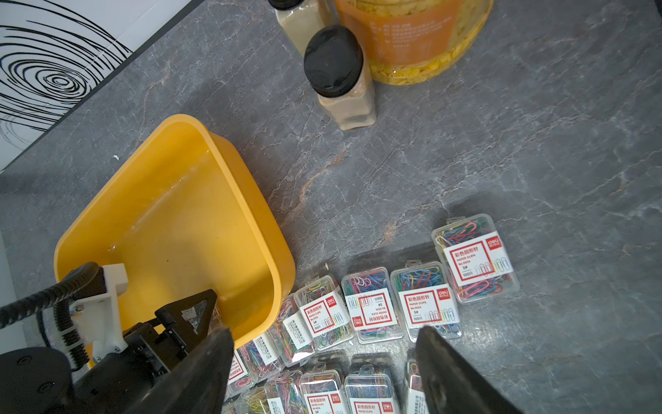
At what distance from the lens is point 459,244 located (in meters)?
0.21

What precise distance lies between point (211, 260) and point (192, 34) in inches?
12.12

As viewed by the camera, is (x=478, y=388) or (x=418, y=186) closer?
(x=478, y=388)

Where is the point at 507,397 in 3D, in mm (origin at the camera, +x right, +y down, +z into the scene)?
(183, 177, 230)

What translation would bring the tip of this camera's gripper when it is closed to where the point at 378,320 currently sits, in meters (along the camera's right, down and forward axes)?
(0.056, 0.061, 0.147)

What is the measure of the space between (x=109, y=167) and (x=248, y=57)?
32.3 centimetres

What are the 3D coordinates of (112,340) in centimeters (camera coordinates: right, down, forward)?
(-21.6, 12.8, 23.7)

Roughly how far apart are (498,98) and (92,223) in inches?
21.12

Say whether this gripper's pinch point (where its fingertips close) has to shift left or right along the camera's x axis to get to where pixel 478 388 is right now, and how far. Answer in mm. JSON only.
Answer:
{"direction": "right", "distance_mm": 41}

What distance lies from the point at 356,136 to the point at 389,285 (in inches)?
6.19

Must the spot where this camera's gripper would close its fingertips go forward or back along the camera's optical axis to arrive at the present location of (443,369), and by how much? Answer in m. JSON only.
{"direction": "back", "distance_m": 0.020}

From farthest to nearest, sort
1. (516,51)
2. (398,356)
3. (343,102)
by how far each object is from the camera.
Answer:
(398,356), (516,51), (343,102)

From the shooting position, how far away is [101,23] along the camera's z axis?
358 mm

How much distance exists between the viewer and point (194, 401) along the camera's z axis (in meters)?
0.07

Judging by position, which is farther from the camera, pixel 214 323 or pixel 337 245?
pixel 214 323

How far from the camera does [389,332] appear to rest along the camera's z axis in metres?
0.24

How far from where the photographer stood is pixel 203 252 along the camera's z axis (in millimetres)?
341

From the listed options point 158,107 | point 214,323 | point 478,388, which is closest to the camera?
point 478,388

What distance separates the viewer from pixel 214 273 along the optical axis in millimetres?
337

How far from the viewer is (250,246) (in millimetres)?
316

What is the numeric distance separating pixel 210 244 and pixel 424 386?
0.32 metres

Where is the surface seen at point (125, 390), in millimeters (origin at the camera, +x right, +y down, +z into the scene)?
(-189, 164, 220)

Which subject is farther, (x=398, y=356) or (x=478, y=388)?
(x=398, y=356)

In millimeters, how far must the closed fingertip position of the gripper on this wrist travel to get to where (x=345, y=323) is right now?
176

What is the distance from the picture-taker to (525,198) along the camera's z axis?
0.22 m

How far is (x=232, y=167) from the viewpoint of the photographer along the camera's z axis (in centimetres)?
26.3

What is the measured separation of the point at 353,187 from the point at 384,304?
0.12 m
